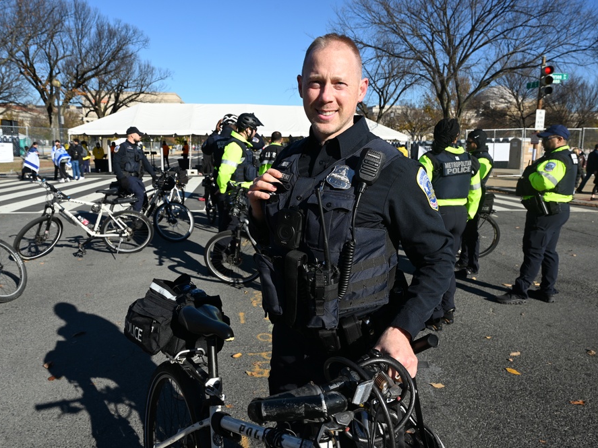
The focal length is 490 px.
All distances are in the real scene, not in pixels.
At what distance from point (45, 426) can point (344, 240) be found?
2618 mm

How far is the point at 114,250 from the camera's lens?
794 centimetres

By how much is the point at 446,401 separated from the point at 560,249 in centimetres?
615

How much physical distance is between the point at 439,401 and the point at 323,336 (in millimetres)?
2158

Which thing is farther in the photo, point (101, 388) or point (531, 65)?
point (531, 65)

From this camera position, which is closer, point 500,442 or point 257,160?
point 500,442

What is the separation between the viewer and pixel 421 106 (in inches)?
2180

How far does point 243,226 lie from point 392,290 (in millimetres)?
4842

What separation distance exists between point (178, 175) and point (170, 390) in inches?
326

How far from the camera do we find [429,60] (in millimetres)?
21572

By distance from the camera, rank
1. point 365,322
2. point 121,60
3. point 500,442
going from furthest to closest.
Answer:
point 121,60 > point 500,442 > point 365,322

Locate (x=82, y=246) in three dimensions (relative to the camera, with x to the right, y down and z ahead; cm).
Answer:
(-341, 35, 765)

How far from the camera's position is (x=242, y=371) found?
12.8 ft

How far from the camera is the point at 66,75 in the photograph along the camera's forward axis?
130ft

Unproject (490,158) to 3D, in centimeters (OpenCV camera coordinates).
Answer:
(276, -94, 704)

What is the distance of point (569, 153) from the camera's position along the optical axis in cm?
553

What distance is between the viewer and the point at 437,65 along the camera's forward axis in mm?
21637

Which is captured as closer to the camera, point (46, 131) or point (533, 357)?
point (533, 357)

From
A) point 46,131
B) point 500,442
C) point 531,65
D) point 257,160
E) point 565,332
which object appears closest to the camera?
point 500,442

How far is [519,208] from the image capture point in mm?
13786

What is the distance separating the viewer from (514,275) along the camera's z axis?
6842mm

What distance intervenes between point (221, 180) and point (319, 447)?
571 centimetres

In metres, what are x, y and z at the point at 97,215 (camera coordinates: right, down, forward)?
(-3.32, -0.13, 8.01)
